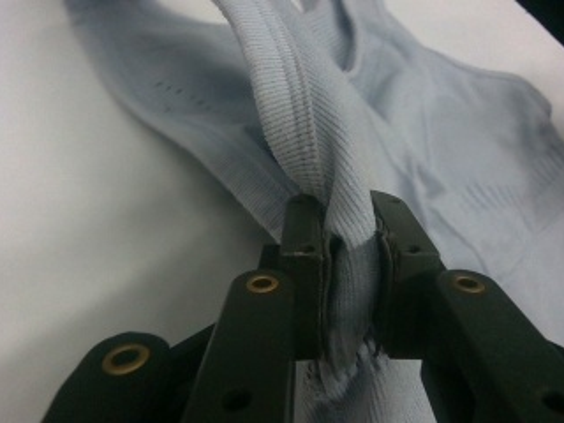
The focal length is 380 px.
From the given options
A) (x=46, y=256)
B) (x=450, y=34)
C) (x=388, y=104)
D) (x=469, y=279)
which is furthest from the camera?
(x=450, y=34)

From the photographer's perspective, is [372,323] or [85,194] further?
[85,194]

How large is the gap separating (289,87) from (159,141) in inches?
4.22

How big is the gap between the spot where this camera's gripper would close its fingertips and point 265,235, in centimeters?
7.2

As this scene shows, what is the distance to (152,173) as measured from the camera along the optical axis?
0.178m

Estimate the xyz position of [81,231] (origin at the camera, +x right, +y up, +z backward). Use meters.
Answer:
(-0.079, -0.008, -0.157)

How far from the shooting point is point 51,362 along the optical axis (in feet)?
0.442

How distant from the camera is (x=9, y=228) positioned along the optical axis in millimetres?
150

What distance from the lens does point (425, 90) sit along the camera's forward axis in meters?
0.241

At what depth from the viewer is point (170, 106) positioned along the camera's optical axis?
0.606ft

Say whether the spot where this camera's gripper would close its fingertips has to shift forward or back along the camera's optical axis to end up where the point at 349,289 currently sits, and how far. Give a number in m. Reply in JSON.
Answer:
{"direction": "back", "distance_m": 0.023}

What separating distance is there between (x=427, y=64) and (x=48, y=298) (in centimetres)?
25.2

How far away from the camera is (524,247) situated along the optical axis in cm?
21.5

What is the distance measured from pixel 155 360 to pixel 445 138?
0.219m

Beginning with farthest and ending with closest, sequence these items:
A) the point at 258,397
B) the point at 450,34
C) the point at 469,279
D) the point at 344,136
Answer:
1. the point at 450,34
2. the point at 344,136
3. the point at 469,279
4. the point at 258,397

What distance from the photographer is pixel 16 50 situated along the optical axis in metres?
0.187

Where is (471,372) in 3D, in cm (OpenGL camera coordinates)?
(2.8, -2.3, -5.4)

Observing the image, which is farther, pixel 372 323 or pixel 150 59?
pixel 150 59

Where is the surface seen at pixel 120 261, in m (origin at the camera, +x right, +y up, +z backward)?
(-0.064, -0.020, -0.156)

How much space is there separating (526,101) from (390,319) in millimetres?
253

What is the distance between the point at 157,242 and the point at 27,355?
0.058m

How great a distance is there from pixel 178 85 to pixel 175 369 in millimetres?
153

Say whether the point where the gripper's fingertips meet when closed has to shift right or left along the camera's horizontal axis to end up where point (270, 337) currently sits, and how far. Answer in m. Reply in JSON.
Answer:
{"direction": "left", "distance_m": 0.019}

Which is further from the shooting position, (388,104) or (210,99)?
(388,104)

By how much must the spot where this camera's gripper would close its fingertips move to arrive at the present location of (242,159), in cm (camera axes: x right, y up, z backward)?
(-3.2, 2.8, -3.9)

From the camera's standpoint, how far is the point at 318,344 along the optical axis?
8.0 cm

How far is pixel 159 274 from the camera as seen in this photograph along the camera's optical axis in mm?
158
